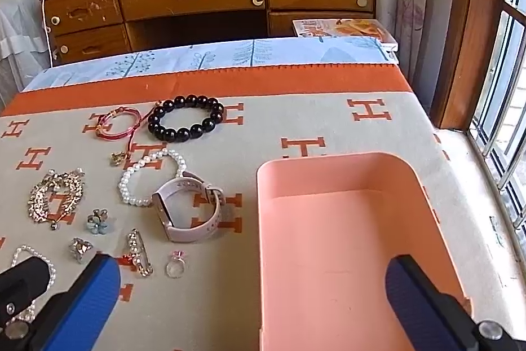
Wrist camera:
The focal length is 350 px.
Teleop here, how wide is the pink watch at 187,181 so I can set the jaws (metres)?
0.060 metres
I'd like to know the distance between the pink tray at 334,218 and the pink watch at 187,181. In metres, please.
0.140 metres
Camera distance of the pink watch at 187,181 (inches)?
12.7 inches
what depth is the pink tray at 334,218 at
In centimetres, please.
28.9 centimetres
